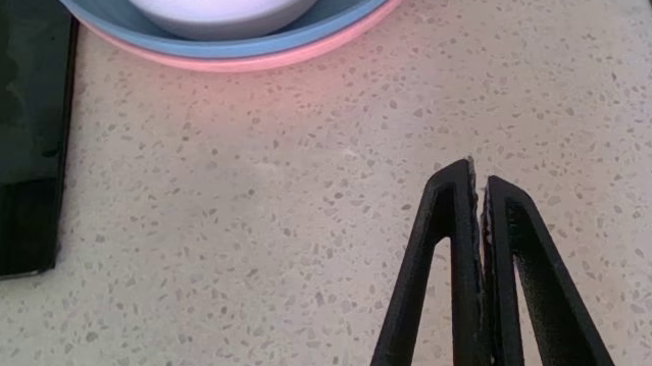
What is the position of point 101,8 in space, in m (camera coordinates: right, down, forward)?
(-0.101, -0.080, 0.324)

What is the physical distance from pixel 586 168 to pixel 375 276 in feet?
0.354

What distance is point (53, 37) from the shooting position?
36.2 cm

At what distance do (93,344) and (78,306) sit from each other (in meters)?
0.019

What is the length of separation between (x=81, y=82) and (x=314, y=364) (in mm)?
189

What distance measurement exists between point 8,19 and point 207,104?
123 mm

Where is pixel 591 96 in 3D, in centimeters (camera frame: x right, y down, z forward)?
(12.8, -4.2, 30.8)

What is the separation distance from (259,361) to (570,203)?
0.150 m

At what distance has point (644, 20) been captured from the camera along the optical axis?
0.325 metres

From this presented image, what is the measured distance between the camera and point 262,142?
32.0cm

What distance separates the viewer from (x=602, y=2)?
333mm

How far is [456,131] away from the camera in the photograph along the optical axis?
1.013 feet

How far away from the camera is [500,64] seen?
32.3 centimetres

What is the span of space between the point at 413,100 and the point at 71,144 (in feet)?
0.543

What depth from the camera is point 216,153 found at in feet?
1.053

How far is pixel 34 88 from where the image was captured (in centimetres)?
34.8

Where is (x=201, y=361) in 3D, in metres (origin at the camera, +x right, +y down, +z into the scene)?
(-0.049, 0.073, 0.275)

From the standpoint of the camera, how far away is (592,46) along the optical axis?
1.054 ft
